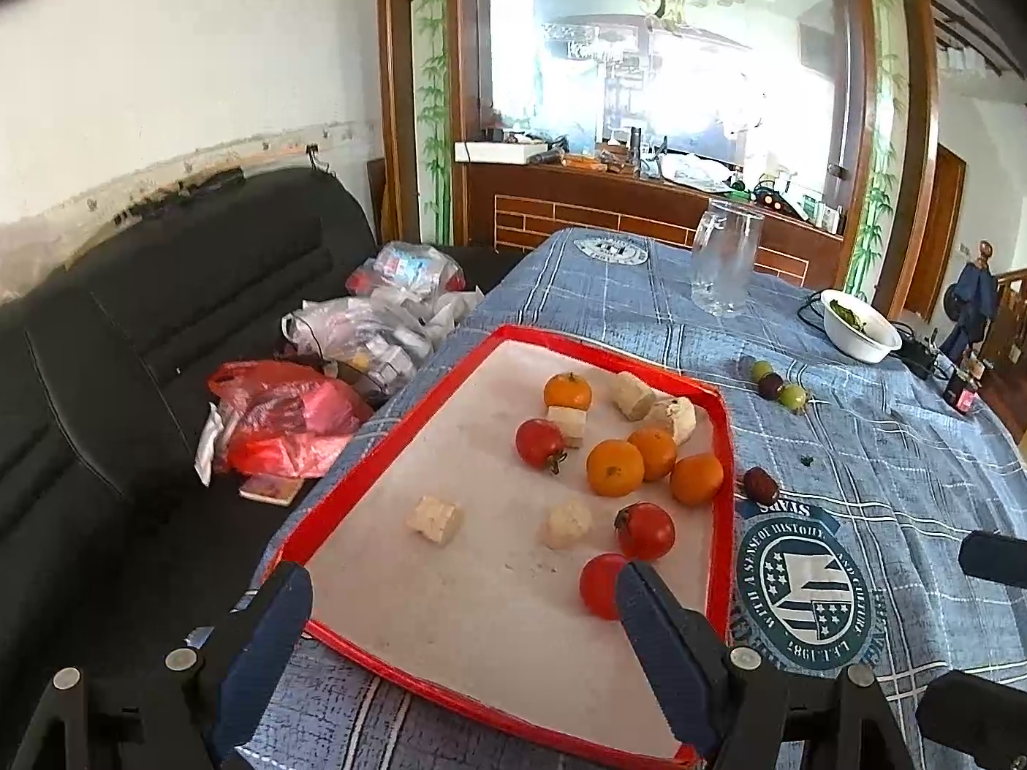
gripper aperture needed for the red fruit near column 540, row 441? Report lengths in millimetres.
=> Best guess: 32 mm.
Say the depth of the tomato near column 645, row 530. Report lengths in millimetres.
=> About 220 mm.
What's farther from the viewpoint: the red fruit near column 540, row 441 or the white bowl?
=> The white bowl, it's more distant.
